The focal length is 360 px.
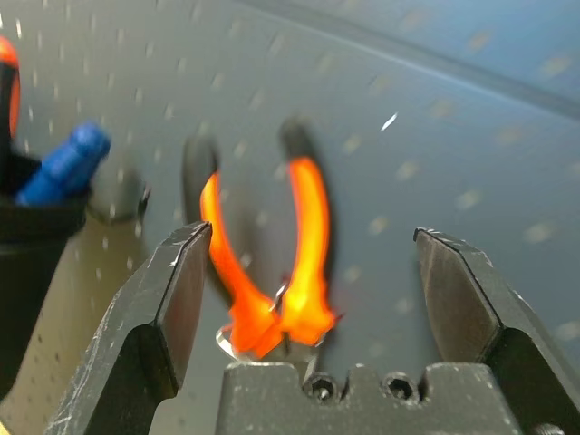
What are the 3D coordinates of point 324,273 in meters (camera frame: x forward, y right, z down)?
(0.160, 0.018, 0.026)

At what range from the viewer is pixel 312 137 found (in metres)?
0.15

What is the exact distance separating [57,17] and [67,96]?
0.156 ft

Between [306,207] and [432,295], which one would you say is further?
[306,207]

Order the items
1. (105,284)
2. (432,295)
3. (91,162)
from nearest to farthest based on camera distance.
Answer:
1. (432,295)
2. (91,162)
3. (105,284)

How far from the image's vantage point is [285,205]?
0.17 m

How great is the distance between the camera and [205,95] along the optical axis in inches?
7.03

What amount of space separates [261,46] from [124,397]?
0.476 feet

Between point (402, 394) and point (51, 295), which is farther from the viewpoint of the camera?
point (51, 295)

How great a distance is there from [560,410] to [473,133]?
9.0 centimetres

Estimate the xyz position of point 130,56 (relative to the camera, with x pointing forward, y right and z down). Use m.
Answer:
(0.199, -0.085, -0.089)

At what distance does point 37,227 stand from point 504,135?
0.590 ft

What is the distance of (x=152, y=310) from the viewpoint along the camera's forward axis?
7.9cm

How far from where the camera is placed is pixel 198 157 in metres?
0.14

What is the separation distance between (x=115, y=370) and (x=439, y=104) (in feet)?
0.42

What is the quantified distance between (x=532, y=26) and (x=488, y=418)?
0.12 meters

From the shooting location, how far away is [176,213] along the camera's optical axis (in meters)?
0.20

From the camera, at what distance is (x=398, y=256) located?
14.4 cm

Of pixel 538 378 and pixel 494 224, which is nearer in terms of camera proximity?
pixel 538 378

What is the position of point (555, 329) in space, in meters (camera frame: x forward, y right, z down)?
(0.122, 0.093, 0.039)

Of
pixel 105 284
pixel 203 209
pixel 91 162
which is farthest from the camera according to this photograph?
pixel 105 284

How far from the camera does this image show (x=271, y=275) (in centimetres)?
17.4

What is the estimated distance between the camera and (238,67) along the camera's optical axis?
0.17m
